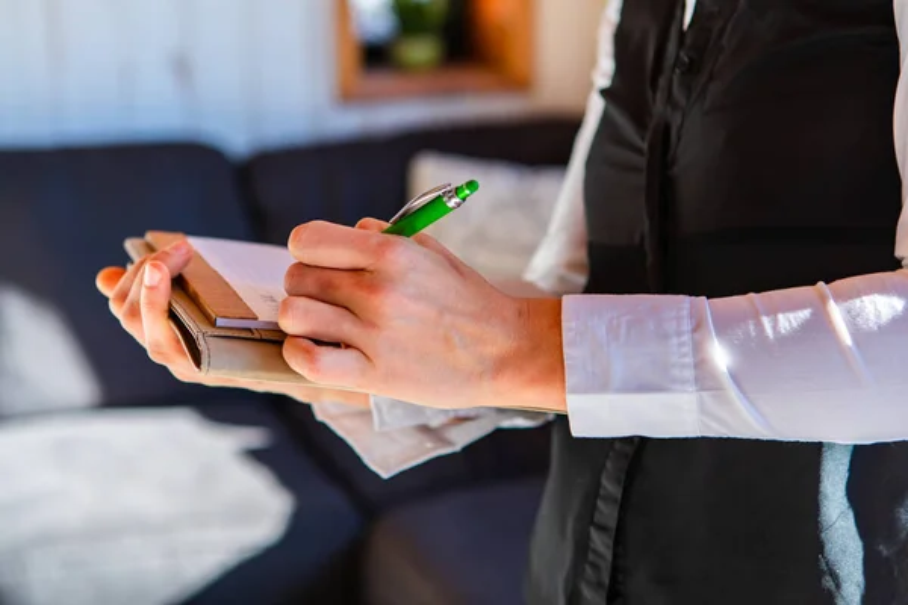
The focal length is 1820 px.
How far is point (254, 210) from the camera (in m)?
2.715
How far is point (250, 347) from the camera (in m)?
1.021
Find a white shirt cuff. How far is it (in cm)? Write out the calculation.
Position in the image: (630, 366)
Endpoints: (601, 295), (657, 436)
Size in the image = √((657 − 601)² + (436 − 295)²) = 152 px
Actual size ≈ 8.3 cm
Depth = focal length × actual size ÷ size in the image = 1820 × 8.3 ÷ 152 = 99.4 cm
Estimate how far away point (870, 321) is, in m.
0.965
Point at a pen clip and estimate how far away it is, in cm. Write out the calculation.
Position in the image: (421, 201)
Endpoints: (389, 221), (450, 183)
Size in the image = √((450 − 389)² + (221 − 183)²) = 72 px
Actual size ≈ 4.1 cm
Depth = focal length × actual size ÷ size in the image = 1820 × 4.1 ÷ 72 = 103.6 cm
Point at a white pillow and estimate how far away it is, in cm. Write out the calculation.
Position in the image: (491, 209)
Endpoints: (410, 165), (541, 238)
Size in the image = √((541 − 410)² + (238 − 165)²) = 150 px
Actual size ≈ 22.0 cm
Depth = focal length × actual size ÷ size in the image = 1820 × 22.0 ÷ 150 = 266.9 cm
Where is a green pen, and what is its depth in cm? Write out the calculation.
Position in the image: (430, 207)
Endpoints: (383, 232), (478, 183)
Size in the image = √((478 − 383)² + (232 − 183)²) = 107 px
Actual size ≈ 6.1 cm
Depth = focal length × actual size ÷ size in the image = 1820 × 6.1 ÷ 107 = 103.8 cm
